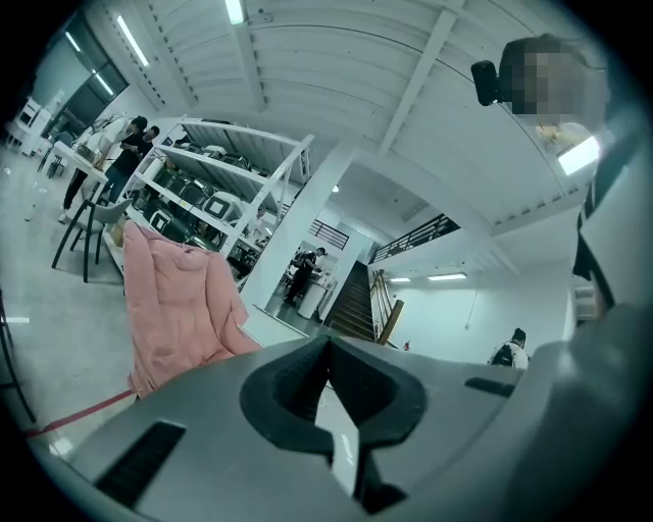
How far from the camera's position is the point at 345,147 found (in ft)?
5.375

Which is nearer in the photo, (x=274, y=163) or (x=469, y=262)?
(x=274, y=163)

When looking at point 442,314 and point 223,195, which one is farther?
point 442,314

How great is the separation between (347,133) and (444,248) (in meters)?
3.102

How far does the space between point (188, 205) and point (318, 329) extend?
2822mm

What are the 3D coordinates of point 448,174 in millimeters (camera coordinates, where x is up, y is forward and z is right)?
(1150, 1549, 1604)

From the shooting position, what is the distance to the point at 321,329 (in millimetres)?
2998

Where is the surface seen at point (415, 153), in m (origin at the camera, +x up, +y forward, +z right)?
(1.378, 1.549, 1.131)

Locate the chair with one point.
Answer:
[180, 301]

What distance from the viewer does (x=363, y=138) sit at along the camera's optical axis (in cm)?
169.6

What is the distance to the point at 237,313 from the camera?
759 mm

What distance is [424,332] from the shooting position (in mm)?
3648

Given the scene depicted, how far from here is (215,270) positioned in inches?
28.41

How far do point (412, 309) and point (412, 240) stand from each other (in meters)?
2.301

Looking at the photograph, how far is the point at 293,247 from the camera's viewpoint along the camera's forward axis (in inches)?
57.17

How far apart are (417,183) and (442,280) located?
12.018 ft

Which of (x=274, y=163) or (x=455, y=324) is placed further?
(x=455, y=324)

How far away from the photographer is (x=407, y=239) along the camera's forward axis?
198.51 inches
